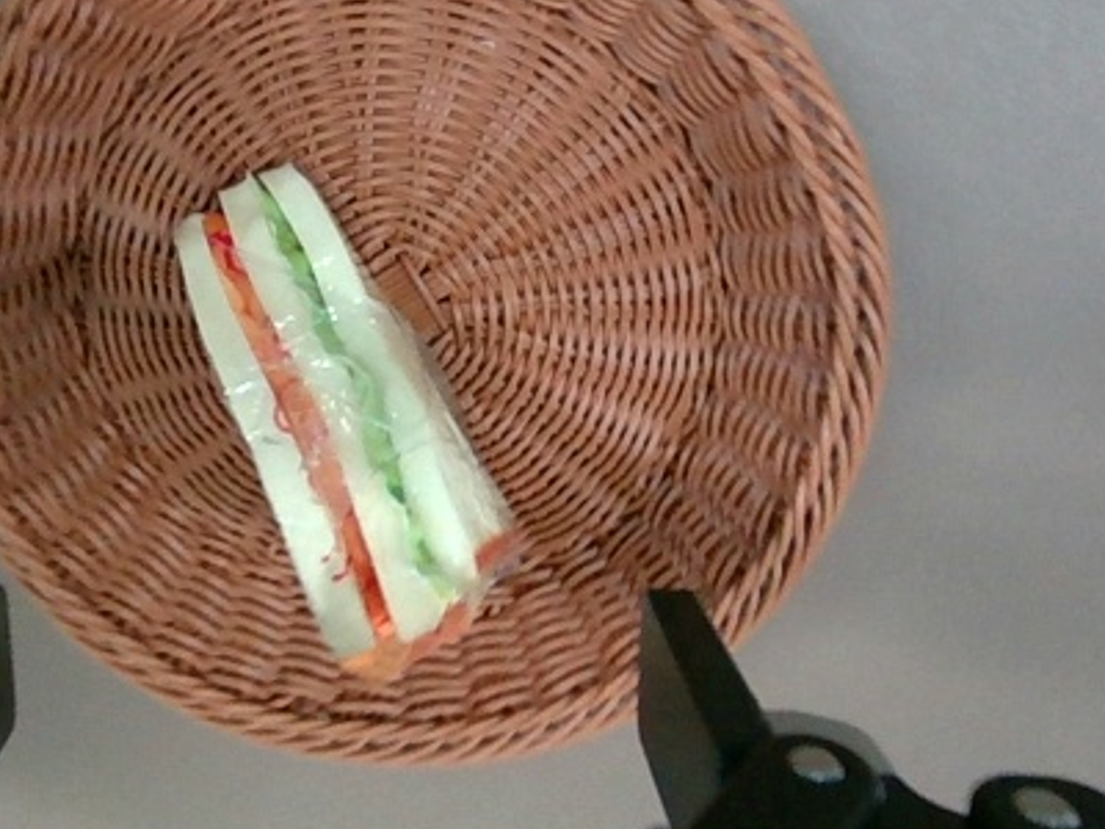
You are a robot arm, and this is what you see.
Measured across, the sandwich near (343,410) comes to 2.1 inches.
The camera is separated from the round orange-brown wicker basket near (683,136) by 13.4 inches.
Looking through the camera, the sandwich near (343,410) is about 11.3 inches away.
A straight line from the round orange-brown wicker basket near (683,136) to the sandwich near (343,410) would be 5.6 inches long.
